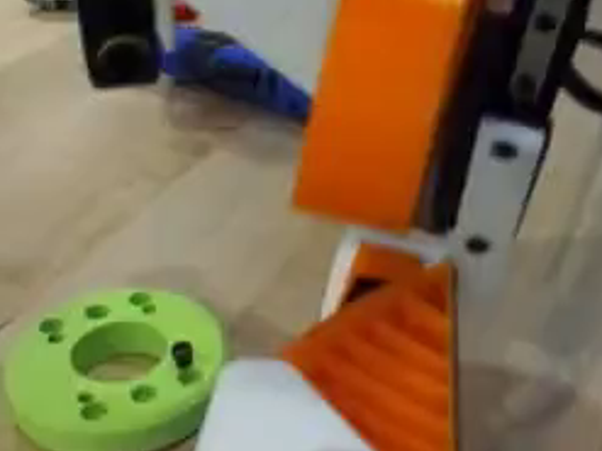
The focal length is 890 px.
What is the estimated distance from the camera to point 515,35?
0.222 m

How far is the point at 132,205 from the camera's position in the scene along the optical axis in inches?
20.42

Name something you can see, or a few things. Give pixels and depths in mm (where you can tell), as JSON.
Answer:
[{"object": "bright green disc", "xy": [118, 364], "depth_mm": 405}, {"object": "blue screwdriver", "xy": [237, 59]}]

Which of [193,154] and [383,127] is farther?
[193,154]

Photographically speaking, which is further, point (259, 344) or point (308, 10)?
point (259, 344)

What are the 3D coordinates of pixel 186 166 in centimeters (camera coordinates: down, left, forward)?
(-3.5, 6.7, 55.5)

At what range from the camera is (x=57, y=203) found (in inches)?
20.51

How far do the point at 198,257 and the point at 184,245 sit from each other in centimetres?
1.5

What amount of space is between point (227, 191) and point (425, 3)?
0.385 metres

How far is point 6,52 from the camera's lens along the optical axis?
685 millimetres

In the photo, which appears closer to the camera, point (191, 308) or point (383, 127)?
point (383, 127)

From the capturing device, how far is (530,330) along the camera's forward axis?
0.424 meters

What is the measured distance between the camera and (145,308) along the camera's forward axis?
1.352 ft

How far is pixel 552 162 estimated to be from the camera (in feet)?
1.836

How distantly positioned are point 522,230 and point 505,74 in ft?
0.929

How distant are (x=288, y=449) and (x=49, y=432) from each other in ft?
0.806

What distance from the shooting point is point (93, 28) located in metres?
0.333

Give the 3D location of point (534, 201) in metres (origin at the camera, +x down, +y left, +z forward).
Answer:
(-0.015, -0.140, 0.520)
